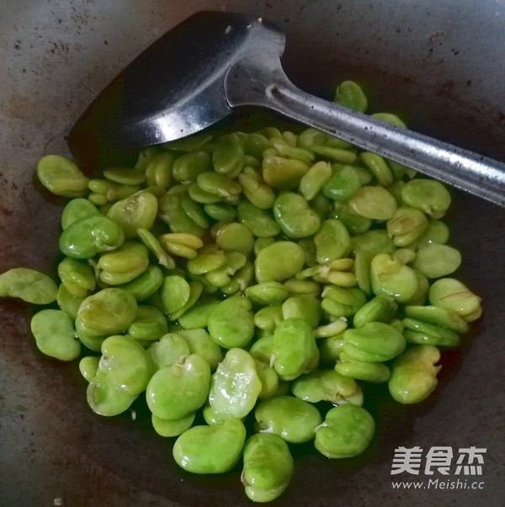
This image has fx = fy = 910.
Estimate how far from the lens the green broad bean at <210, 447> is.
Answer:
I'd estimate 0.278 m.
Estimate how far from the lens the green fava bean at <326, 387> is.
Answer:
I'd estimate 0.292 m.
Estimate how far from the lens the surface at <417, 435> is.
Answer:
I'd estimate 0.292 m.
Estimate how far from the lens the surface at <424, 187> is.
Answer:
I'd estimate 0.333 m.
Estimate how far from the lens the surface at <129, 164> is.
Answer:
I'd estimate 0.344 m.
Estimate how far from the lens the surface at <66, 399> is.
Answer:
I'd estimate 0.295 m.
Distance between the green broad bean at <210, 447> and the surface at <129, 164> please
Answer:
About 0.119 m, straight-line.
